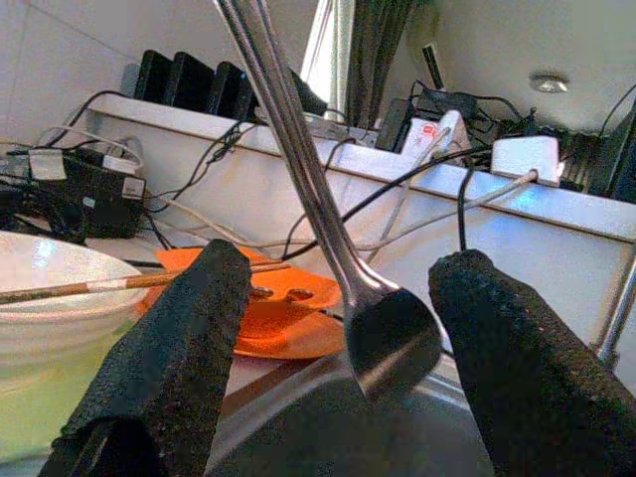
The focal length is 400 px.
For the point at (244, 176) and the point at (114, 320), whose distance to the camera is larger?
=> The point at (244, 176)
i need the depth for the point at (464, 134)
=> 51.7cm
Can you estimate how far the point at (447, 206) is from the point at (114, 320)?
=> 39.1cm
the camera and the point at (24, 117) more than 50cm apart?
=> Yes
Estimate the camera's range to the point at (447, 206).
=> 49.3cm
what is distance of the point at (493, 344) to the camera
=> 7.7cm
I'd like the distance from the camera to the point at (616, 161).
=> 50.4cm
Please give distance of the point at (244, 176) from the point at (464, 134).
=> 32.7cm
